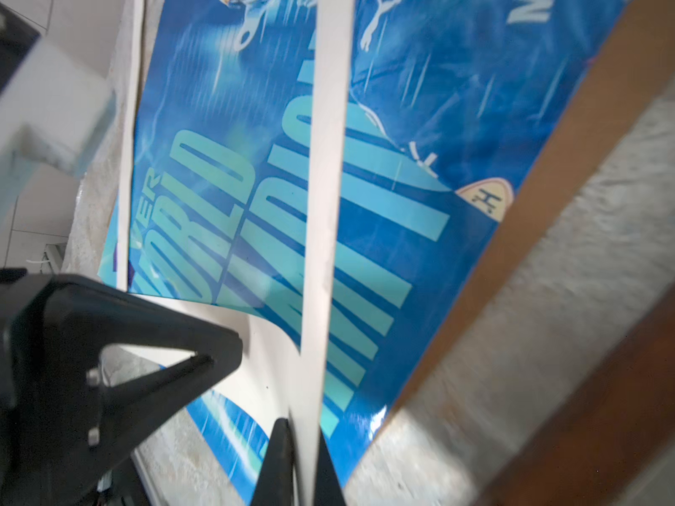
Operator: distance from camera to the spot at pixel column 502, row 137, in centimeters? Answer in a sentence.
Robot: The camera sees the spot at pixel column 502, row 137 at a depth of 11.3 cm.
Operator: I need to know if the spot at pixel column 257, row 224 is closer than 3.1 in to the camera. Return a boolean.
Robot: false
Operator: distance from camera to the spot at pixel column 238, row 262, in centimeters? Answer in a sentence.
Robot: Along the camera's viewing axis, the spot at pixel column 238, row 262 is 17.3 cm out.
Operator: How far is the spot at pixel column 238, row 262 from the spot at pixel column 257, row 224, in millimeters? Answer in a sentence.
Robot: The direct distance between the spot at pixel column 238, row 262 and the spot at pixel column 257, row 224 works out to 26 mm.
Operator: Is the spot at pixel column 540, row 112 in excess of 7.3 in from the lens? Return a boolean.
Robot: false
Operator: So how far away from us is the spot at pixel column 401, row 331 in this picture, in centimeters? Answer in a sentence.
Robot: In this image, the depth of the spot at pixel column 401, row 331 is roughly 12.2 cm.
